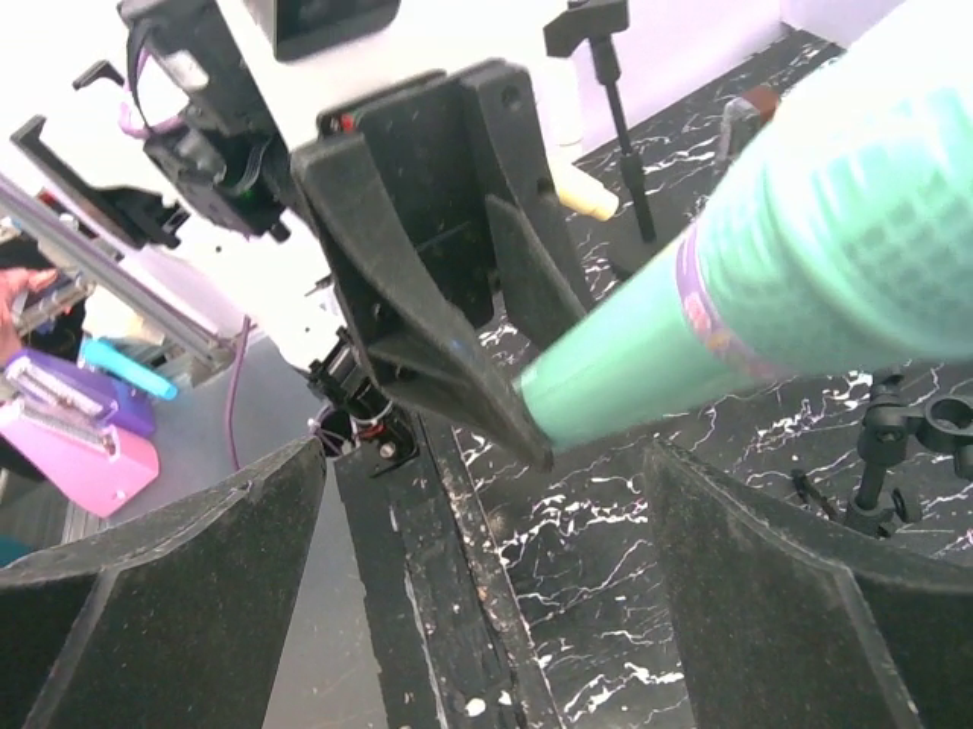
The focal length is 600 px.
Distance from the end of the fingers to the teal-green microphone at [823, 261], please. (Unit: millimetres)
91 millimetres
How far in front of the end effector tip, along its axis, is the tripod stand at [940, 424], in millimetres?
70 millimetres
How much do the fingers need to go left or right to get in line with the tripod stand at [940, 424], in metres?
right: 0.202 metres
